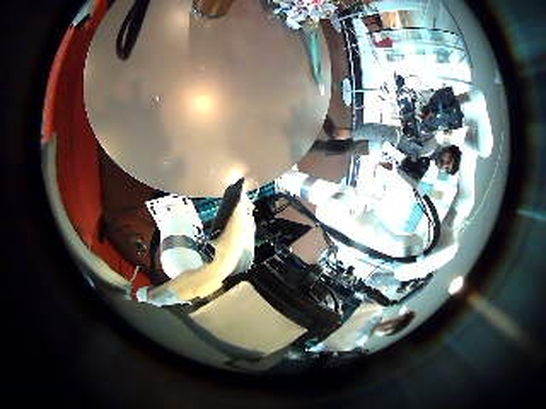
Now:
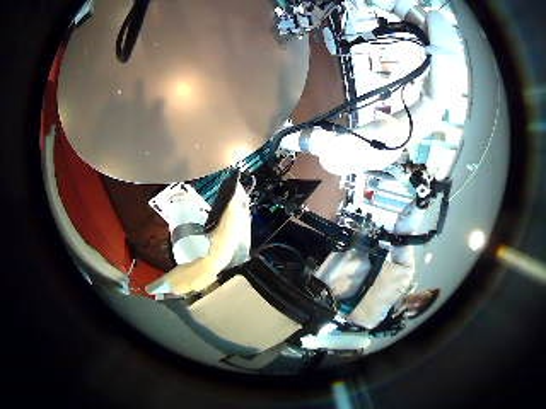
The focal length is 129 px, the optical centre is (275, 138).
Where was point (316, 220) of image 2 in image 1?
[299, 263]
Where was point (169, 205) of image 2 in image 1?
[166, 212]
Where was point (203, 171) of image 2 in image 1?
[210, 193]
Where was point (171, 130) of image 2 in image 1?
[194, 150]
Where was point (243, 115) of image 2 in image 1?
[258, 153]
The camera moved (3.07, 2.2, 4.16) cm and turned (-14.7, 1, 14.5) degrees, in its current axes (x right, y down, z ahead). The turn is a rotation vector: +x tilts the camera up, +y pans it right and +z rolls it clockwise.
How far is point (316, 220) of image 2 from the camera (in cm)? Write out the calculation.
In image 1: (299, 263)
Lens distortion: too large to triangulate
Estimated depth ≈ 64.6 cm
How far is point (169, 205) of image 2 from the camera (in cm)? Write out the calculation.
In image 1: (166, 212)
Lens distortion: too large to triangulate
Estimated depth ≈ 25.9 cm
